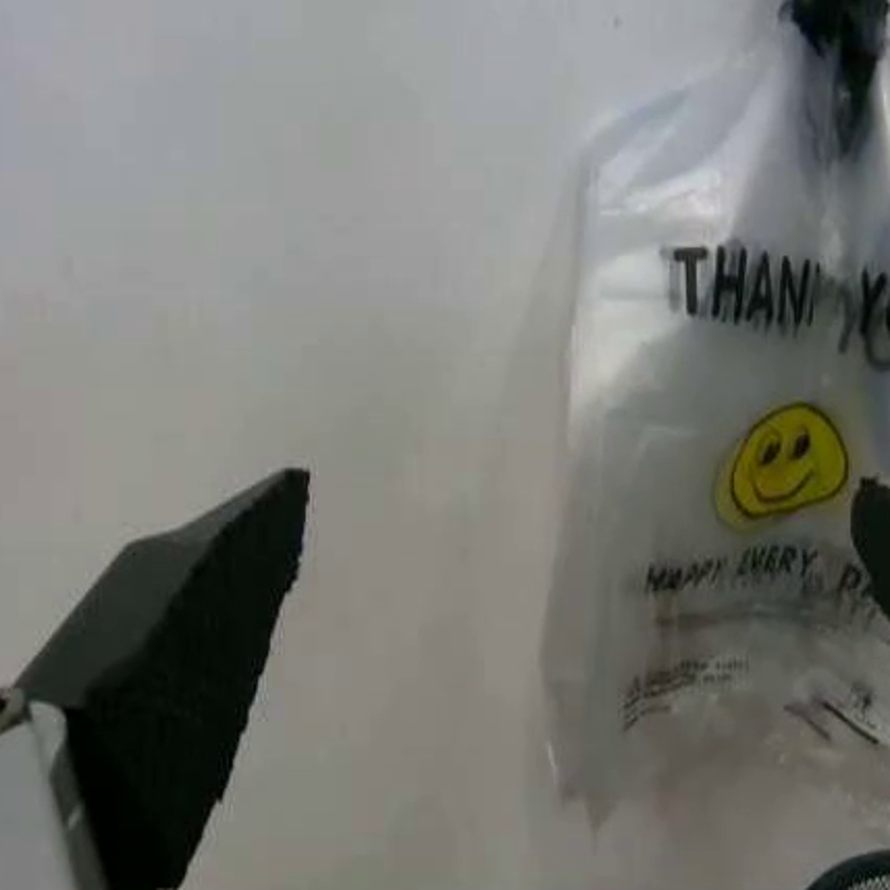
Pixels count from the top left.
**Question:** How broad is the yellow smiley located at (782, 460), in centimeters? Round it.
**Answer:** 6

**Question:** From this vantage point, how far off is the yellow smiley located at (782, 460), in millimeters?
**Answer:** 436

